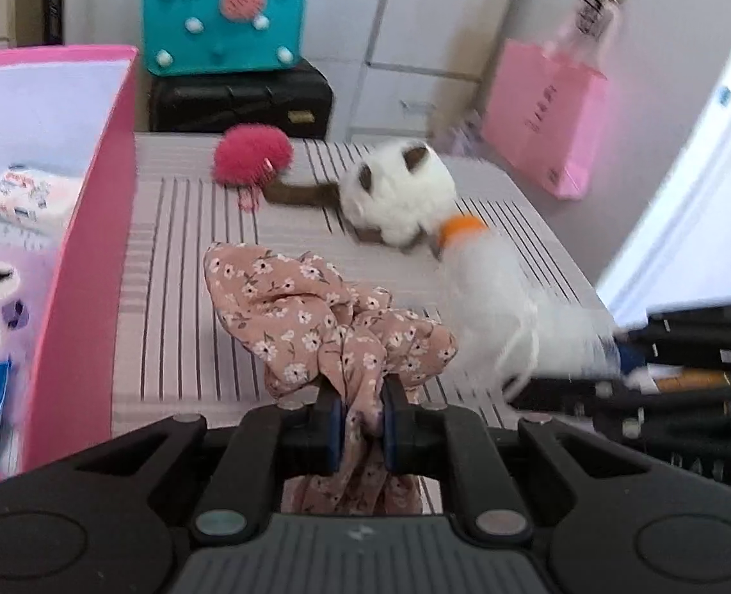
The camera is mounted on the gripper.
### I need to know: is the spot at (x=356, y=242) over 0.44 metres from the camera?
No

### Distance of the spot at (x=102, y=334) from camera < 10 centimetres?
No

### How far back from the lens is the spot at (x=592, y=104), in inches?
30.7 inches

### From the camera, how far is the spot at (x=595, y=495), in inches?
2.5 inches

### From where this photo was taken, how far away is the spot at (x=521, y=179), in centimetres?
105.9 centimetres

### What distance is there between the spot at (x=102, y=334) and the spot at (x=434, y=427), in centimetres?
16.8 centimetres

